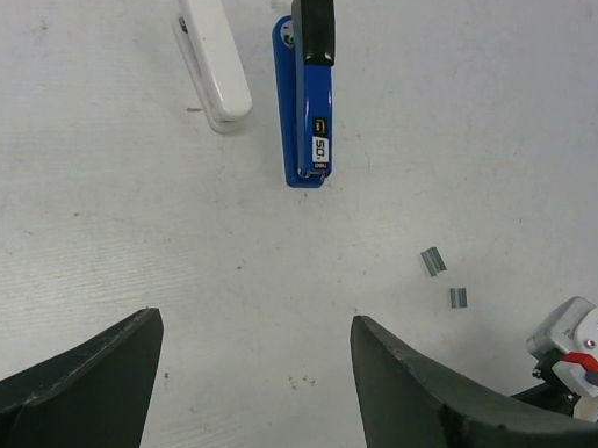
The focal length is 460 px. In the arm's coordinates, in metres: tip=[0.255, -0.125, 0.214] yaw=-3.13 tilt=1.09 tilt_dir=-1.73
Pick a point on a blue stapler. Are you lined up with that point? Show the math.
Blue stapler: at (303, 36)
Where the gripper would land if lowered straight down: (183, 339)
Offset right in the image ≈ 0.072 m
Offset up in the image ≈ 0.222 m
Image right, in the arm's axes = (cos(yaw), sin(yaw)) = (cos(-3.13), sin(-3.13)) = (-1.000, -0.012)
Image up, in the arm's axes = (-sin(yaw), cos(yaw)) = (0.012, -1.000)
Move = offset right × image right + offset up × image up = 0.072 × (-1.000, -0.012) + 0.222 × (0.012, -1.000) = (-0.069, -0.223) m
Target = tip + move = (0.255, -0.125) + (-0.069, -0.223) = (0.186, -0.348) m
Length of the move = √((-0.069)² + (-0.223)²) = 0.233 m
Lined up (within 0.02 m)? 0.233 ≥ 0.02, so no
